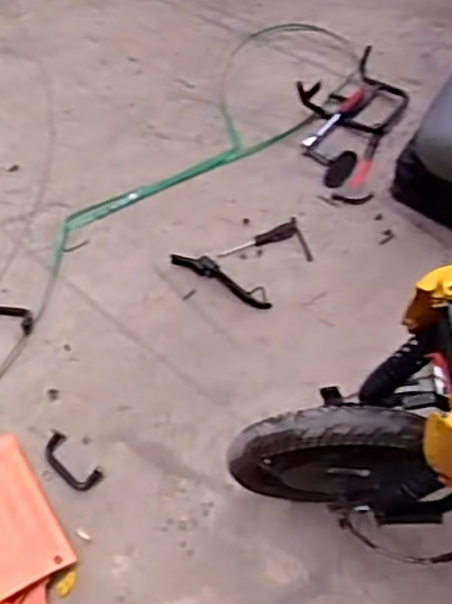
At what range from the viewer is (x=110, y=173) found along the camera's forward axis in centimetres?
199.4

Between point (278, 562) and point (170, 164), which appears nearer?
point (278, 562)

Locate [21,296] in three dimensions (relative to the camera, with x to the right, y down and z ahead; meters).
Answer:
(-0.500, -0.015, 1.750)

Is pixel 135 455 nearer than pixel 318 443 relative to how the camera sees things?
No

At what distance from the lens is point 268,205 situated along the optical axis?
188.9 cm

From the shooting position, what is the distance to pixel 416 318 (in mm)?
1080

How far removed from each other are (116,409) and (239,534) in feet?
1.234

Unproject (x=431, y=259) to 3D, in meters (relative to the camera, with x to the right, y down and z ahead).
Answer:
(0.482, -0.099, 1.774)

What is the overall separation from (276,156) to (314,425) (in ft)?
3.425

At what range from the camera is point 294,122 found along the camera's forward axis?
2.122 metres

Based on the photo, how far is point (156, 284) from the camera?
176.2 cm

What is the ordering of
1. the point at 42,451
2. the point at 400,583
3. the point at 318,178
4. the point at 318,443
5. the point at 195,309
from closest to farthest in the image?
1. the point at 318,443
2. the point at 400,583
3. the point at 42,451
4. the point at 195,309
5. the point at 318,178

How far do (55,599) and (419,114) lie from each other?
5.136 ft

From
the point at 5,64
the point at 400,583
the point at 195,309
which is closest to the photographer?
the point at 400,583

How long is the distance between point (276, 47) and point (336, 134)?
0.466 meters

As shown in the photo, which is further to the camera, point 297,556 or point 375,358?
point 375,358

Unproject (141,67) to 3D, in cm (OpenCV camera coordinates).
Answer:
(-26.7, -73.6, 229.9)

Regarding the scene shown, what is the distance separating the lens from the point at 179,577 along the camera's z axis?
1.376m

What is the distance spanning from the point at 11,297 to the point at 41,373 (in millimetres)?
237

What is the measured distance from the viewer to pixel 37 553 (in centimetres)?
134.4

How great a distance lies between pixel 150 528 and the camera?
141.6 centimetres

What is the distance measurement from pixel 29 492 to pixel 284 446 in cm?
57.9

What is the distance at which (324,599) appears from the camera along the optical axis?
132.3cm
